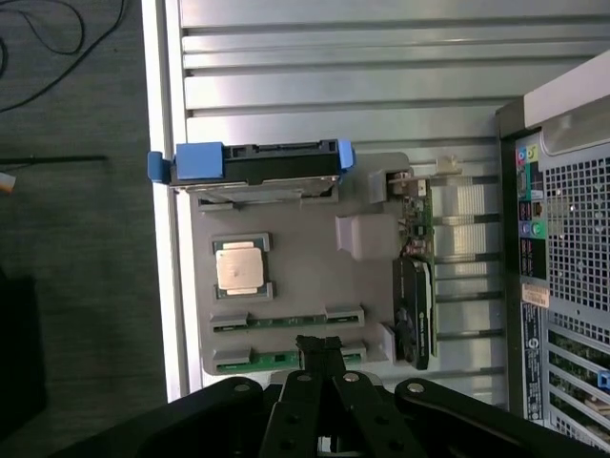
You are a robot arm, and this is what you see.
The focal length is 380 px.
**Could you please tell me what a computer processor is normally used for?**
It is normally used to carry out a computer's instructions and calculations.

**Checking: how far is the spot at (442,265) from the outer ram stick at (272,359)? [mm] A rough figure will do. Answer in JSON.**
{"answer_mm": 195}

**The inner ram stick at (287,322) is how far from the spot at (354,186)? [mm] A rough figure will do. Answer in JSON.**
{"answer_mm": 147}

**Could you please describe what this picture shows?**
A black gripper is positioned over a grey tray of computer parts resting on a ridged metal surface, with a computer case on the right.

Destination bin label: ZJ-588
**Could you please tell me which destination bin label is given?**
The destination bin label is ZJ-588.

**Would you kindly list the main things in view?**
In view are a processor, green memory sticks, a drive with blue ends, a black and green circuit card, a grey tray, a computer case, a black cable and a black gripper.

**Estimate the camera's range to the outer ram stick at (272,359). [mm] A rough figure will do. Answer in JSON.**
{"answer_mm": 359}

